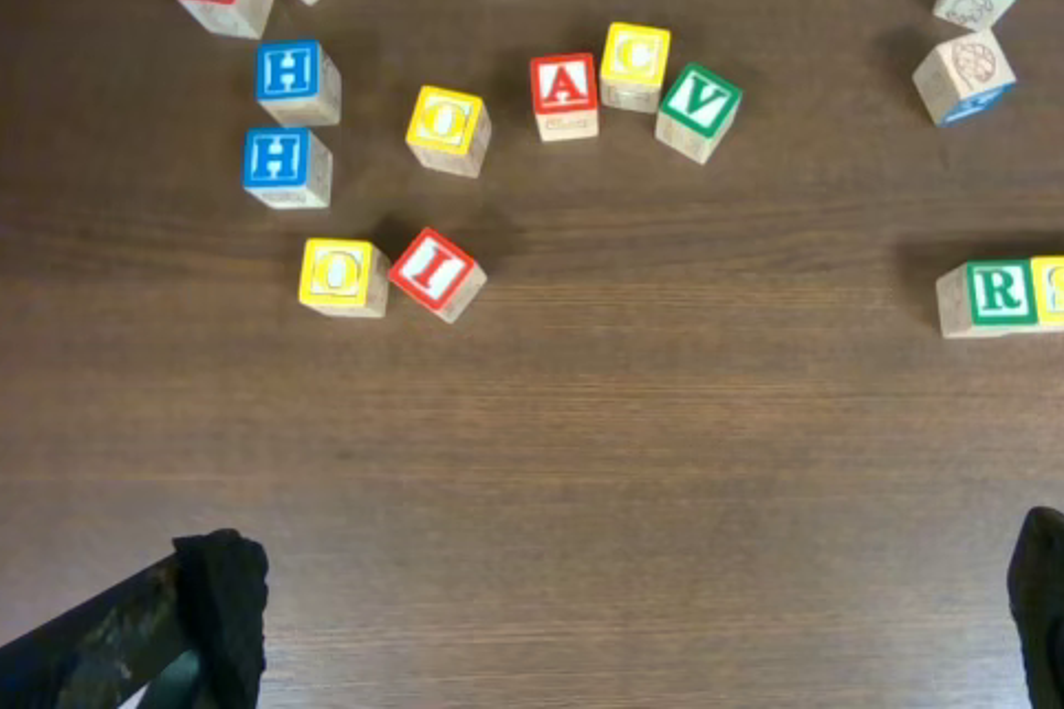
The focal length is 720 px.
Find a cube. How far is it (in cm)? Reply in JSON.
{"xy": [289, 161], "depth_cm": 33.4}
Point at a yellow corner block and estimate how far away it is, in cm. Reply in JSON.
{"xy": [637, 47], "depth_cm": 34.6}
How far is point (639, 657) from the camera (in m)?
0.32
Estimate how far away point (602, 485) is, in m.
0.34
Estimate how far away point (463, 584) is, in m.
0.33
